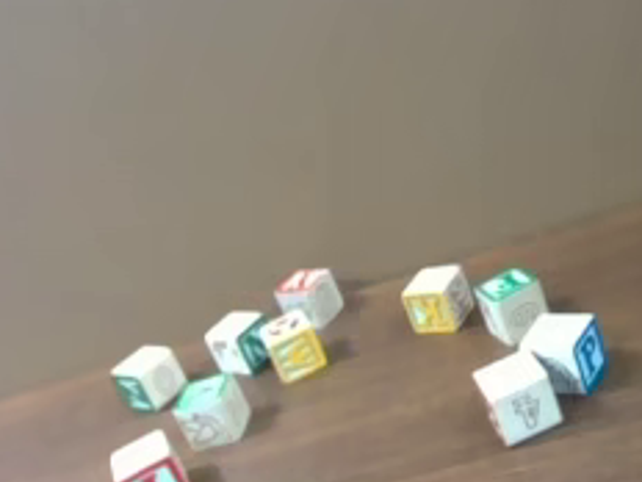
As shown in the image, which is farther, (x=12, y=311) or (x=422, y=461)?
(x=12, y=311)

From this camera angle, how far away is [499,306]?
490 millimetres

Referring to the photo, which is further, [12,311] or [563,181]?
[12,311]

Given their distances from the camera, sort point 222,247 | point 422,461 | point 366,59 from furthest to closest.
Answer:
1. point 222,247
2. point 366,59
3. point 422,461

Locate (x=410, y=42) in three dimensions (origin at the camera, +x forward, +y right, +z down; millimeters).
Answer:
(584, 60, -128)

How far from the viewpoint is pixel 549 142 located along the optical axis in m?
0.597

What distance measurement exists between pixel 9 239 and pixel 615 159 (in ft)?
1.403

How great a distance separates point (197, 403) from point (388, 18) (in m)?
0.265

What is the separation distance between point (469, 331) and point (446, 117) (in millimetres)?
152

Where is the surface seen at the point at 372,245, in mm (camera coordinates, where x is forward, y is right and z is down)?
(644, 39, 3)

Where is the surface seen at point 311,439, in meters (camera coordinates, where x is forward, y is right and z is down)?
(0.496, -0.003, 0.108)

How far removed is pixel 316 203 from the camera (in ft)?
2.088

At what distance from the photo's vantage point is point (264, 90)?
61.0 centimetres

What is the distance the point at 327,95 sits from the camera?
1.987 ft

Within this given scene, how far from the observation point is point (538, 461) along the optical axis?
1.317ft

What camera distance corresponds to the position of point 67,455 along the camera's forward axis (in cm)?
59.9

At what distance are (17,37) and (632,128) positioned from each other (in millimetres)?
405

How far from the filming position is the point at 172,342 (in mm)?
694

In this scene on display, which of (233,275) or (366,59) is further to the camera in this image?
(233,275)

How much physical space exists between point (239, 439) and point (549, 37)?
0.315 meters

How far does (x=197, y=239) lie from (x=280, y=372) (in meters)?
0.139

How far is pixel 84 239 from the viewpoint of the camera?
0.670 m

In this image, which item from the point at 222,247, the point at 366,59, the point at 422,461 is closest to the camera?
the point at 422,461
